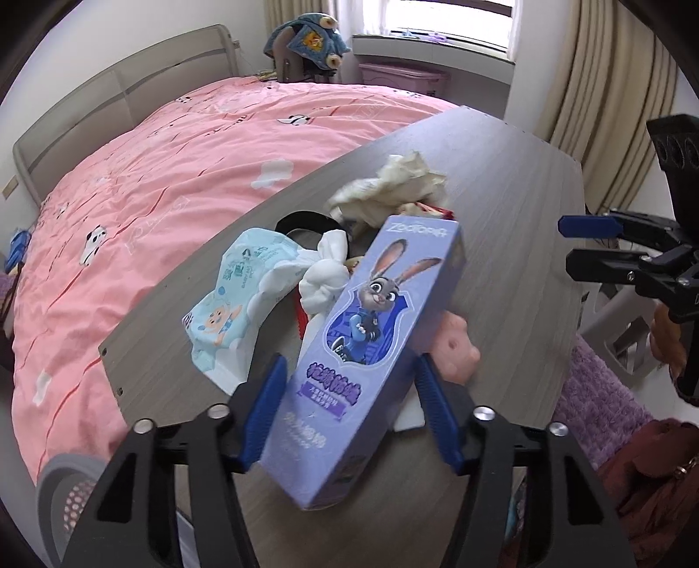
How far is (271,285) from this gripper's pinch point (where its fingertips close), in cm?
6.5

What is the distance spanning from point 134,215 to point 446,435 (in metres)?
0.594

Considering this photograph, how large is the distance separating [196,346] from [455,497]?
176 millimetres

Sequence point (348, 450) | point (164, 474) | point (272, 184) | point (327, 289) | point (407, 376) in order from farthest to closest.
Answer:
point (272, 184) > point (327, 289) > point (407, 376) > point (348, 450) > point (164, 474)

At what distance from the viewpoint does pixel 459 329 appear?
14.1 cm

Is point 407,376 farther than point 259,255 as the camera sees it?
No

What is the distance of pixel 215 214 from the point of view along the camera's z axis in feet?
1.201

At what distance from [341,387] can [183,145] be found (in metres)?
0.807

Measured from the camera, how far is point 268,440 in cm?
10.6

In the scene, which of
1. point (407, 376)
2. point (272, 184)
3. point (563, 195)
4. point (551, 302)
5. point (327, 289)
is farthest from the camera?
point (272, 184)

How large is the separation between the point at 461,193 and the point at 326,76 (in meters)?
1.924

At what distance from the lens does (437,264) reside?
0.115m

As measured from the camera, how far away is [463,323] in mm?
144

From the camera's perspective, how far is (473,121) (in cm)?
41.7

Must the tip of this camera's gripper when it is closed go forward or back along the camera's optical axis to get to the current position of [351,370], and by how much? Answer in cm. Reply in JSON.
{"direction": "back", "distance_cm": 2.3}

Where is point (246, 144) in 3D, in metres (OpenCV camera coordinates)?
(-0.224, -0.328, 0.475)

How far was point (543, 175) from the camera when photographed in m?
0.309

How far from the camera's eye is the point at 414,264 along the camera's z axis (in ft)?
0.392

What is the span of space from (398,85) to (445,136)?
1.977 m

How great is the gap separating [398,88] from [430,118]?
1.885 meters

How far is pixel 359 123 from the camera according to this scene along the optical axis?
51.9 centimetres

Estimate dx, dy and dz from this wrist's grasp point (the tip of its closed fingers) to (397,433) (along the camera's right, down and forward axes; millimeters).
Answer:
(26, 42, 7)

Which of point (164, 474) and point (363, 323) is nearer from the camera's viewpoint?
point (164, 474)

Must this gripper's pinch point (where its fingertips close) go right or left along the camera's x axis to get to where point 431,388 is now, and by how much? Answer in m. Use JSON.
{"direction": "right", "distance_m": 0.030}

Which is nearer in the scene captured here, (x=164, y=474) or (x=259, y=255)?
(x=164, y=474)

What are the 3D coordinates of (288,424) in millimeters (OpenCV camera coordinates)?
(-27, 55, 106)

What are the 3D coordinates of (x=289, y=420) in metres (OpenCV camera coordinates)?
(-0.027, 0.053, 0.107)
